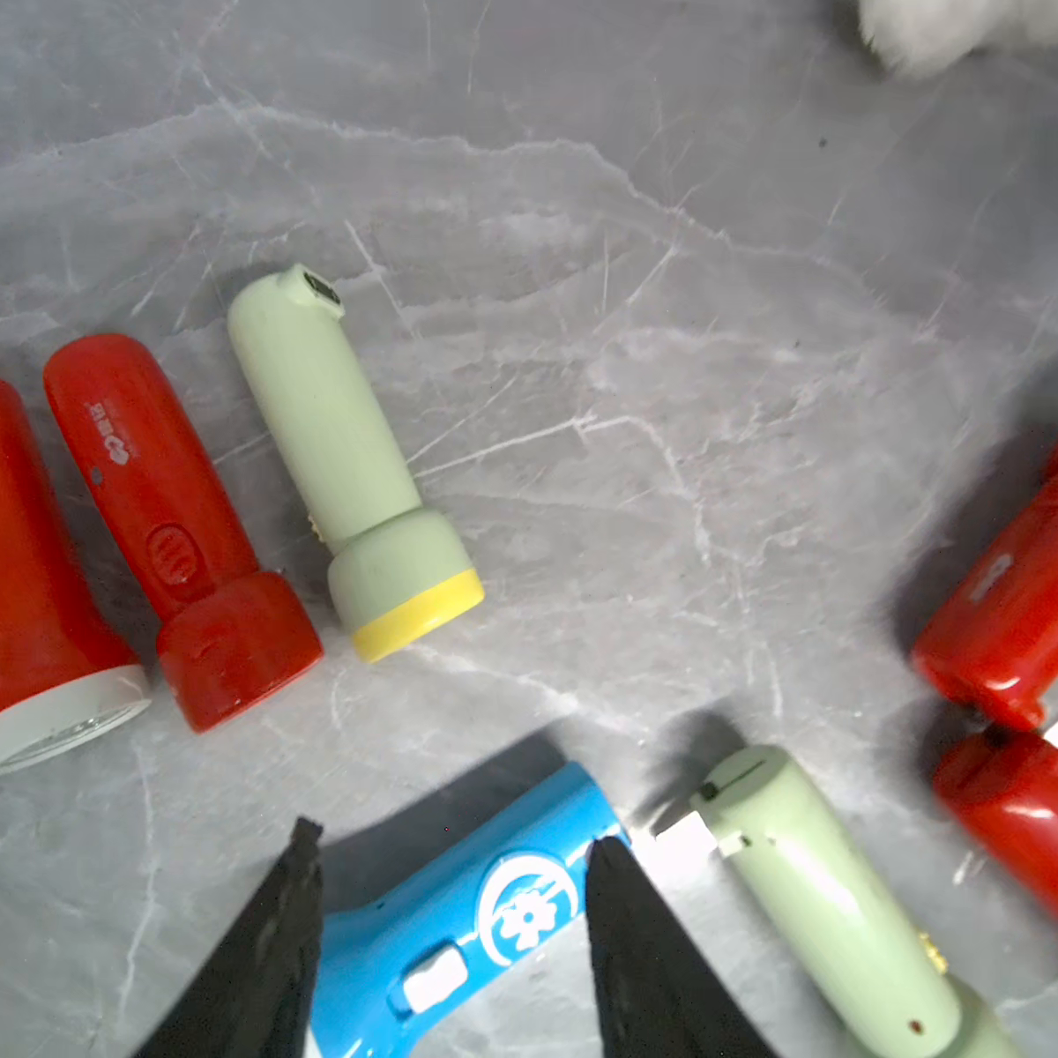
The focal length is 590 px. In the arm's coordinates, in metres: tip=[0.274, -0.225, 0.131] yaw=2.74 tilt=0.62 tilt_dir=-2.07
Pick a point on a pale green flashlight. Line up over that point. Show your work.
Pale green flashlight: at (828, 897)
Going straight down, the gripper lands at: (446, 733)
Offset right in the image ≈ 0.121 m
Offset up in the image ≈ -0.044 m
Image right, in the arm's axes = (cos(yaw), sin(yaw)) = (cos(2.74), sin(2.74)) = (-0.920, 0.391)
Image up, in the arm's axes = (-sin(yaw), cos(yaw)) = (-0.391, -0.920)
Move = offset right × image right + offset up × image up = 0.121 × (-0.920, 0.391) + (-0.044) × (-0.391, -0.920) = (-0.094, 0.088) m
Goal = tip + move = (0.274, -0.225) + (-0.094, 0.088) = (0.180, -0.137) m
Distance to move = √((-0.094)² + 0.088²) = 0.129 m
Lined up to begin with (within 0.02 m)? 0.129 ≥ 0.02, so no
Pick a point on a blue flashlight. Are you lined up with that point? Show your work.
Blue flashlight: at (472, 903)
Going straight down, the gripper lands at: (446, 733)
Offset right in the image ≈ 0.008 m
Offset up in the image ≈ -0.041 m
Image right, in the arm's axes = (cos(yaw), sin(yaw)) = (cos(2.74), sin(2.74)) = (-0.920, 0.391)
Image up, in the arm's axes = (-sin(yaw), cos(yaw)) = (-0.391, -0.920)
Move = offset right × image right + offset up × image up = 0.008 × (-0.920, 0.391) + (-0.041) × (-0.391, -0.920) = (0.009, 0.041) m
Goal = tip + move = (0.274, -0.225) + (0.009, 0.041) = (0.283, -0.184) m
Distance to move = √(0.009² + 0.041²) = 0.042 m
Lined up (within 0.02 m)? 0.042 ≥ 0.02, so no
